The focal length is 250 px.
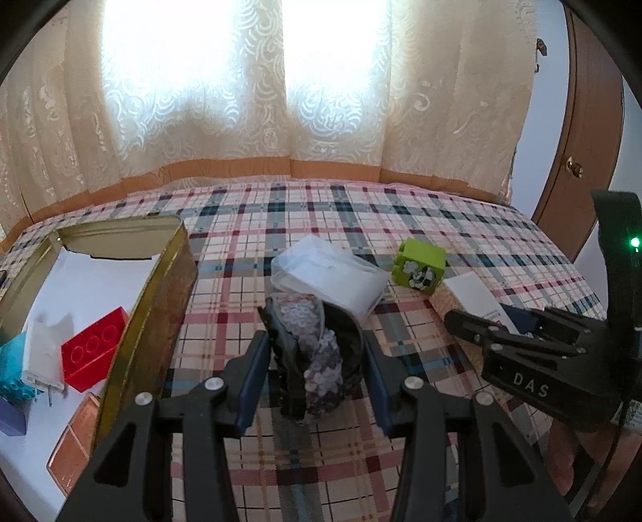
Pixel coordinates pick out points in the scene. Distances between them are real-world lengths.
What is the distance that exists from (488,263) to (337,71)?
1.028 feet

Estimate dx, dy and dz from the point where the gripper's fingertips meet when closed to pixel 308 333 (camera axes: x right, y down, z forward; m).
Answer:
(-0.002, -0.008, -0.018)

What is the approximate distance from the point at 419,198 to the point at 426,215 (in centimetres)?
5.1

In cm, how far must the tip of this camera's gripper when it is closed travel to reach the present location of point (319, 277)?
5.2

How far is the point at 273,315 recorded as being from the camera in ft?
0.402

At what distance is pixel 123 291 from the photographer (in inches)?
6.50

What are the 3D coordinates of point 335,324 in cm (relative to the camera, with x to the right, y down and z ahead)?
(1.0, 2.4, 11.6)

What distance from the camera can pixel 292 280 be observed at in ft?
0.554

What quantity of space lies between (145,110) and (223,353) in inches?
13.74

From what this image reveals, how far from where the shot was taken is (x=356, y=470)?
99mm

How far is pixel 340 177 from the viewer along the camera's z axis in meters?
0.364

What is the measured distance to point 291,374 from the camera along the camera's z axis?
10.1cm

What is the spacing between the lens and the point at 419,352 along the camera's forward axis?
15.8 centimetres

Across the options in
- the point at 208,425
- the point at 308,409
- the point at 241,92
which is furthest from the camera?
the point at 241,92

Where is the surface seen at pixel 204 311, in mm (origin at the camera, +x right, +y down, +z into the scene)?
(-82, 27, 170)

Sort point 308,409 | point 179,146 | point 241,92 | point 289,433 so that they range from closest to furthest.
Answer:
point 308,409
point 289,433
point 241,92
point 179,146

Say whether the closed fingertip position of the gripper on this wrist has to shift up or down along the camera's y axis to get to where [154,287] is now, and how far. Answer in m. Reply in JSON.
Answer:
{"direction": "up", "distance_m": 0.027}

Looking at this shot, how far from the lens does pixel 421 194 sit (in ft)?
1.185

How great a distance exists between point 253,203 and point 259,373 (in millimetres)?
246

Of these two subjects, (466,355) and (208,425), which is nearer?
(208,425)

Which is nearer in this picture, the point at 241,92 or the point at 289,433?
the point at 289,433

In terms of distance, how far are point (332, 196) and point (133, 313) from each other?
282mm

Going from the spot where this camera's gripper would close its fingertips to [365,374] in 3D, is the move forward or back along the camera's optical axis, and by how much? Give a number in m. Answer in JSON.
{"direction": "back", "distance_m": 0.030}

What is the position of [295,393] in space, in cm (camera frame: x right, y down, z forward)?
(-0.8, 5.0, 9.5)

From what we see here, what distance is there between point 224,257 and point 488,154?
0.488 metres

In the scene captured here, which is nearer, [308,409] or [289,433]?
[308,409]

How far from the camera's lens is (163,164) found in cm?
30.5
